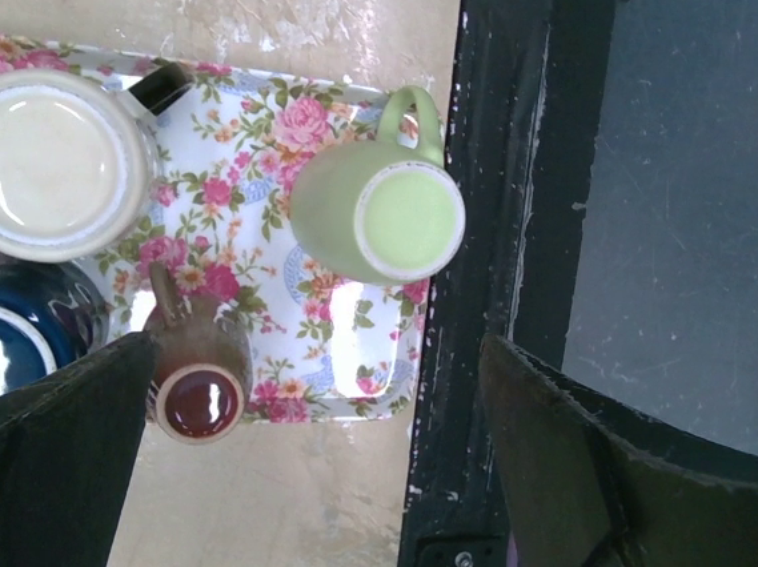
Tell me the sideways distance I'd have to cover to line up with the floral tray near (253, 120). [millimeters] left: 48 mm
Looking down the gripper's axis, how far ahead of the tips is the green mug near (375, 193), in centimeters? approx. 11.6 cm
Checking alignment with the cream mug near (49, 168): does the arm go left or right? left
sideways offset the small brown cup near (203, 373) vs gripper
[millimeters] left: 59 mm
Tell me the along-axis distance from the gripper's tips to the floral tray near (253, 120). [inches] approx. 8.2 in
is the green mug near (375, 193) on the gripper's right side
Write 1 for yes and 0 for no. 1
